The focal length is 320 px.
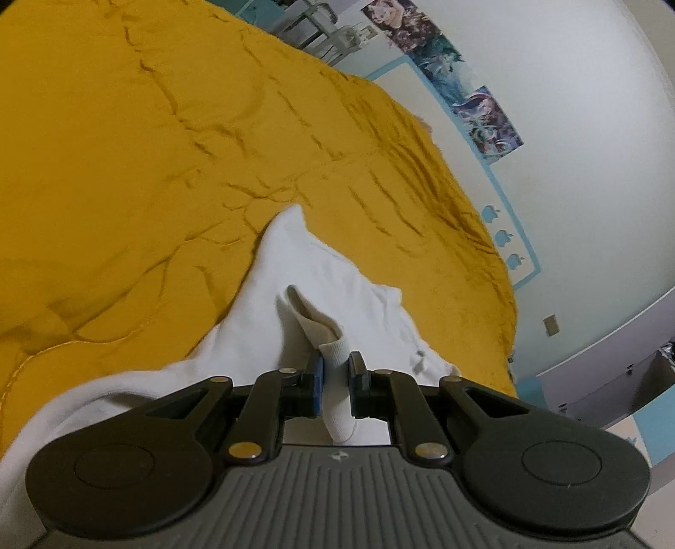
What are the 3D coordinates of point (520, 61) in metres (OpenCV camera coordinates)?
(1.197, -1.425, 1.508)

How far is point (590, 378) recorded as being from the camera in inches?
58.90

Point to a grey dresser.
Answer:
(614, 381)

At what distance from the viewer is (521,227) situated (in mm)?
1808

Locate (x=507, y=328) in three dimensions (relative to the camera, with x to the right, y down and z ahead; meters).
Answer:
(0.886, 0.270, 1.487)

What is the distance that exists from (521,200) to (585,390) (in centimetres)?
131.5

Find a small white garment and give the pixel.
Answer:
(320,279)

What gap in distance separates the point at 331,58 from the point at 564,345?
247.8 centimetres

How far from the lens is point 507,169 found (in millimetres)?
1761

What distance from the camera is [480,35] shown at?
1532 mm

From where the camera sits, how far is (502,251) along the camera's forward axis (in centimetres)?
186.3

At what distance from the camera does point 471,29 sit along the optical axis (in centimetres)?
153.5

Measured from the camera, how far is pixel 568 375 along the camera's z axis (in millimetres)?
1559

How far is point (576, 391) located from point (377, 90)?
217.6 centimetres

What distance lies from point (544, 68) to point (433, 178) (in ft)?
4.247

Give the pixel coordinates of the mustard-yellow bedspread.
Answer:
(146, 147)

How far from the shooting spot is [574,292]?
1.761m
